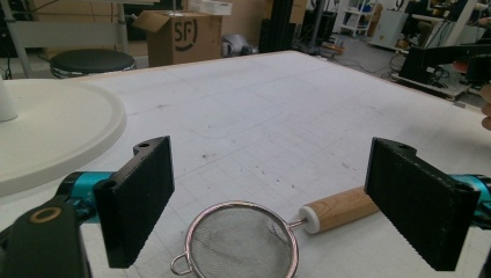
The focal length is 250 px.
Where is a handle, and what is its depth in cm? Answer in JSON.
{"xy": [345, 206], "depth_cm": 19.1}
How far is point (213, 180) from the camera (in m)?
0.223
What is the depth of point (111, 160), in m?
0.227
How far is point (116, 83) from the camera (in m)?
0.366
